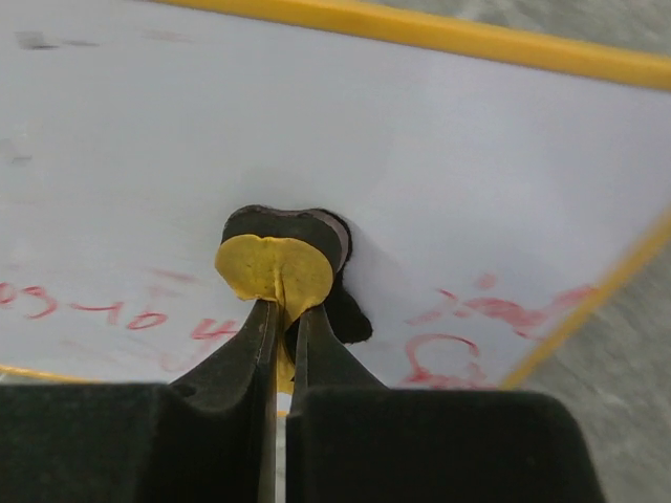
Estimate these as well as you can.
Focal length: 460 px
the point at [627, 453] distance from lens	10.0 inches
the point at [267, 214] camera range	5.0 inches
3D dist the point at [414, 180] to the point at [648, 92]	2.2 inches
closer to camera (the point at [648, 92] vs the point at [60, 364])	the point at [648, 92]
